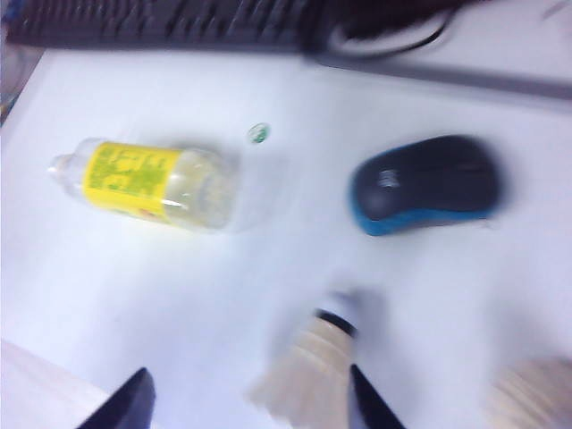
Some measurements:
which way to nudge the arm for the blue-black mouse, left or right right
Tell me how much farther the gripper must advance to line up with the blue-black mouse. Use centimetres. 16.1
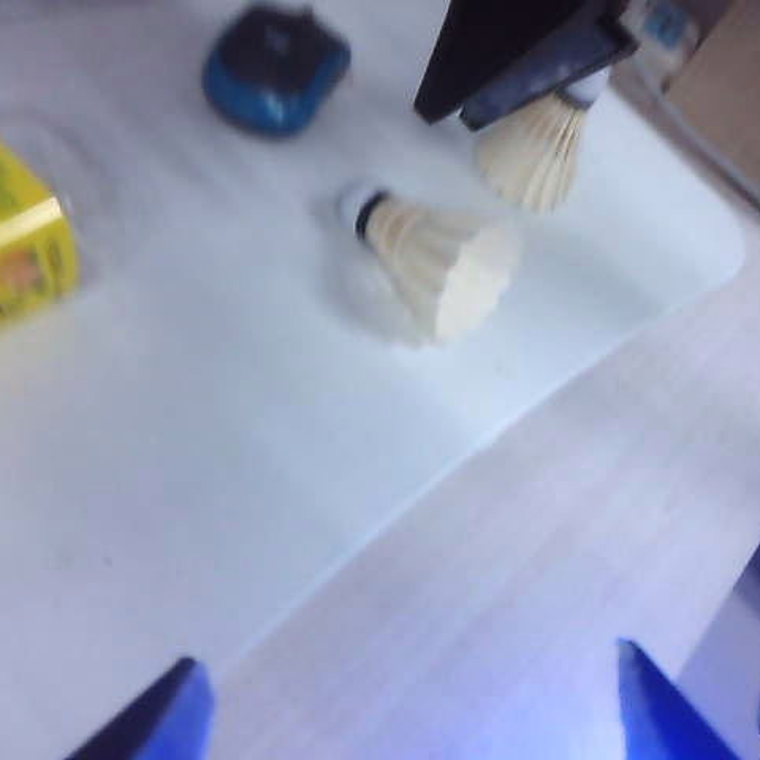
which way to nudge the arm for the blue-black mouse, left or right left
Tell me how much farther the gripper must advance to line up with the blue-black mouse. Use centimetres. 30.6
